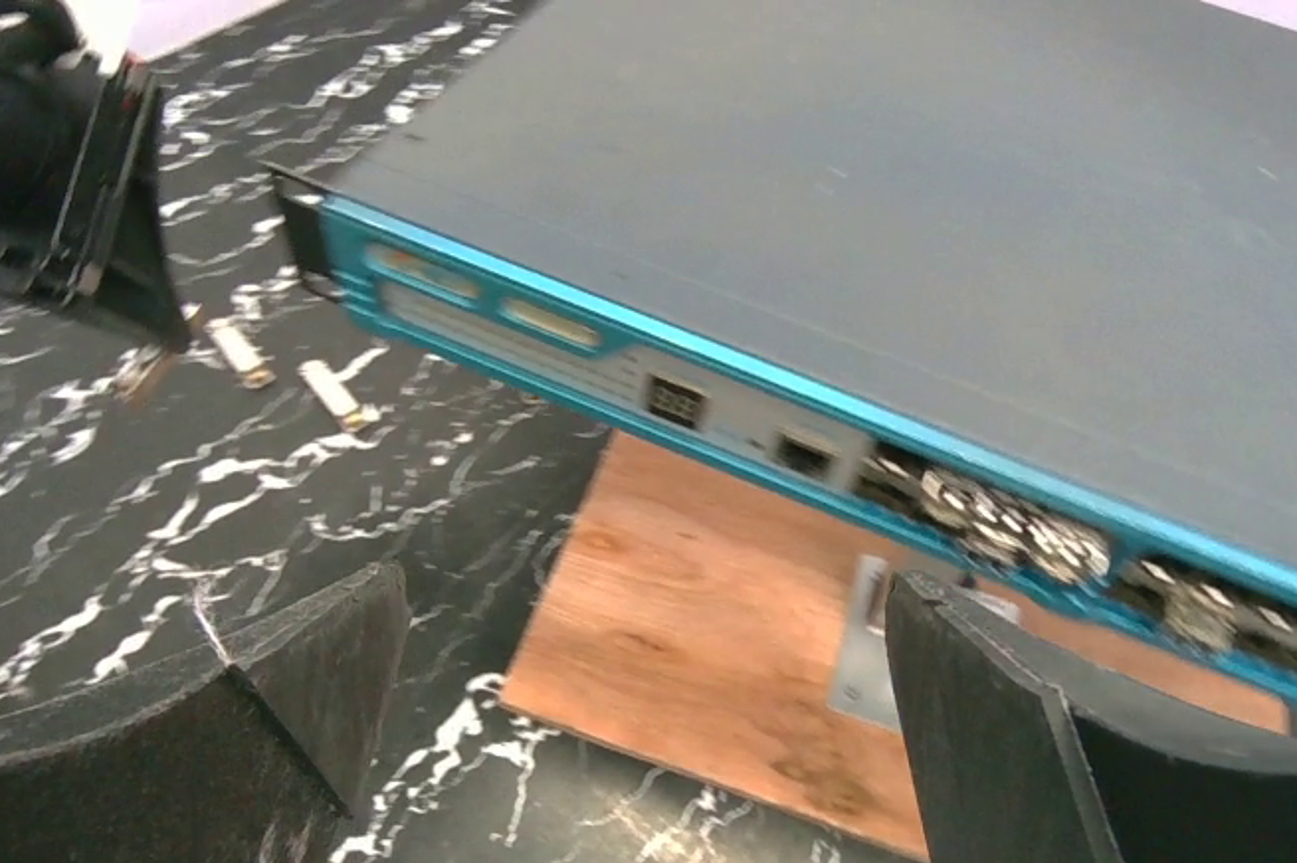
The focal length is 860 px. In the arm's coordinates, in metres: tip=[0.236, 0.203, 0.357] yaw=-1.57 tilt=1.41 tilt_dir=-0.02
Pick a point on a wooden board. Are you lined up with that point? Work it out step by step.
Wooden board: pixel (674, 664)
Going straight down, the gripper lands at: (607, 855)
Offset right in the image: about 0.034 m
Offset up in the image: about 0.097 m
Image right, in the arm's axes = (cos(yaw), sin(yaw)) = (cos(-1.57), sin(-1.57)) = (0.001, -1.000)
Image up, in the arm's axes = (-sin(yaw), cos(yaw)) = (1.000, 0.001)
Move = offset right * image right + offset up * image up = 0.034 * (0.001, -1.000) + 0.097 * (1.000, 0.001) = (0.097, -0.034) m
New position = tip + move = (0.236, 0.203) + (0.097, -0.034) = (0.333, 0.169) m
Distance to move = sqrt(0.097^2 + (-0.034)^2) = 0.103 m
Lined up (within 0.02 m)? 0.103 >= 0.02, so no
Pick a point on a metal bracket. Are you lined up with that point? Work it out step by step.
Metal bracket: pixel (301, 192)
Going straight down, the gripper lands at: (607, 855)
Offset right in the image: about -0.086 m
Offset up in the image: about 0.114 m
Image right, in the arm's axes = (cos(yaw), sin(yaw)) = (cos(-1.57), sin(-1.57)) = (0.001, -1.000)
Image up, in the arm's axes = (-sin(yaw), cos(yaw)) = (1.000, 0.001)
Move = offset right * image right + offset up * image up = -0.086 * (0.001, -1.000) + 0.114 * (1.000, 0.001) = (0.114, 0.086) m
New position = tip + move = (0.236, 0.203) + (0.114, 0.086) = (0.350, 0.289) m
Distance to move = sqrt(0.114^2 + 0.086^2) = 0.143 m
Lined up (within 0.02 m)? 0.143 >= 0.02, so no
